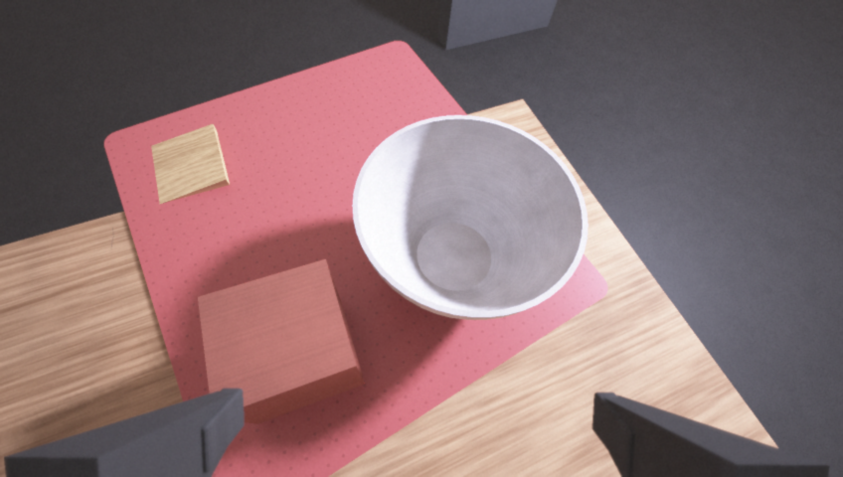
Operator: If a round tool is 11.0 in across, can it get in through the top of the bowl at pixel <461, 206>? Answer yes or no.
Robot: No
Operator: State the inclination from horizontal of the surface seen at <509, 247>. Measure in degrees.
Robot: 53°
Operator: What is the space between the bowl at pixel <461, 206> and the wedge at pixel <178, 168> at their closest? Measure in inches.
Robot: 6.1 in
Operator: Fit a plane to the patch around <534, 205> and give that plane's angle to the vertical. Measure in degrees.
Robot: 27°
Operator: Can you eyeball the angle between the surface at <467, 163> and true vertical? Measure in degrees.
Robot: 27°
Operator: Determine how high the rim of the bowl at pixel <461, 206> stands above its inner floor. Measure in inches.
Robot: 3.4 in
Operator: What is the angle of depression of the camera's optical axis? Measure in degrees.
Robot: 62°
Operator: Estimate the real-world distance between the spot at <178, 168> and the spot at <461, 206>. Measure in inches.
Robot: 10.6 in
